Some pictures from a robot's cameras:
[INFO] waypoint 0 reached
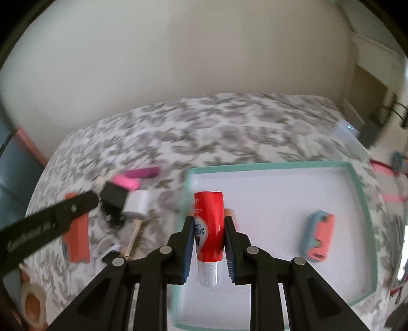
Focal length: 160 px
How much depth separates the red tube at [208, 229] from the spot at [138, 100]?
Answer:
16 inches
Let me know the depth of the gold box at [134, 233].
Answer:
9 inches
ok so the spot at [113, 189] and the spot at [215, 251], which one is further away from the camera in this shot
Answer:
the spot at [113, 189]
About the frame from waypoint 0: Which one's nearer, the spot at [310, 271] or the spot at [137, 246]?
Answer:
the spot at [310, 271]
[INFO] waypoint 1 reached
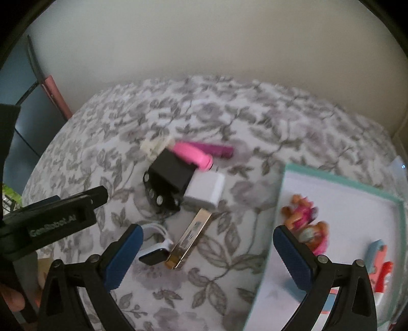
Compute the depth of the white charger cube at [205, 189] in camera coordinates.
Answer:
7 inches
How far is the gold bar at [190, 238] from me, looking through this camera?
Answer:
7 inches
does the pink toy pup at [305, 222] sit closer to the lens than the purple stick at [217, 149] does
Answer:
yes
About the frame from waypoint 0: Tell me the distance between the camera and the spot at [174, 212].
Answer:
10 inches
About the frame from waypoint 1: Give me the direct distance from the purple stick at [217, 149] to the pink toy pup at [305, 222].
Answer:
6 inches
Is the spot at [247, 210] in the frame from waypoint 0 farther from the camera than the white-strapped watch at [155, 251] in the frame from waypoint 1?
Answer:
yes
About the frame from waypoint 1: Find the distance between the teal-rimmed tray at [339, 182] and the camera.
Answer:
7 inches
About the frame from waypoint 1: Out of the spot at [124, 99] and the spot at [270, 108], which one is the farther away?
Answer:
the spot at [124, 99]
